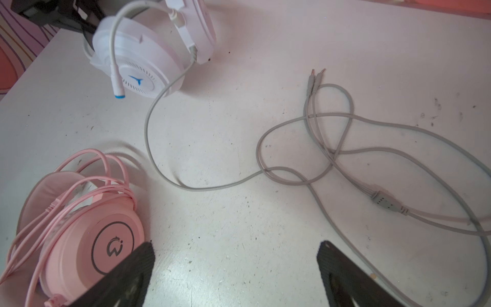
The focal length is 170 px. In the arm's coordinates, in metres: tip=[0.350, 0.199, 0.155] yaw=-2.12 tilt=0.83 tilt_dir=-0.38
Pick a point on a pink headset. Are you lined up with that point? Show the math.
Pink headset: pixel (80, 234)
Where the gripper would land if it went straight down: (254, 233)
Gap right in the image ≈ -0.168 m
Gap up in the image ≈ 0.004 m
Image right, in the arm's axes = (cos(yaw), sin(yaw)) = (cos(-2.12), sin(-2.12)) = (-0.522, -0.853)
Image up, in the arm's axes = (-sin(yaw), cos(yaw)) = (0.853, -0.522)
Move = gap right · image right + gap up · image up = -0.168 · (-0.522, -0.853) + 0.004 · (0.853, -0.522) = (0.091, 0.141) m
Goal = tip + move = (0.350, 0.199) + (0.091, 0.141) = (0.441, 0.340) m
Distance to move = √(0.091² + 0.141²) = 0.168 m
Lined up (within 0.02 m)? 0.168 ≥ 0.02, so no
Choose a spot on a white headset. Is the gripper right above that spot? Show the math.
White headset: pixel (148, 58)
Where the gripper would land if it went straight down: (254, 233)
Gap right in the image ≈ -0.112 m
Gap up in the image ≈ 0.191 m
Image right, in the arm's axes = (cos(yaw), sin(yaw)) = (cos(-2.12), sin(-2.12)) = (-0.522, -0.853)
Image up, in the arm's axes = (-sin(yaw), cos(yaw)) = (0.853, -0.522)
Move = gap right · image right + gap up · image up = -0.112 · (-0.522, -0.853) + 0.191 · (0.853, -0.522) = (0.221, -0.004) m
Goal = tip + move = (0.350, 0.199) + (0.221, -0.004) = (0.571, 0.195) m
Distance to move = √(0.221² + (-0.004)²) = 0.221 m
Lined up (within 0.02 m)? 0.221 ≥ 0.02, so no
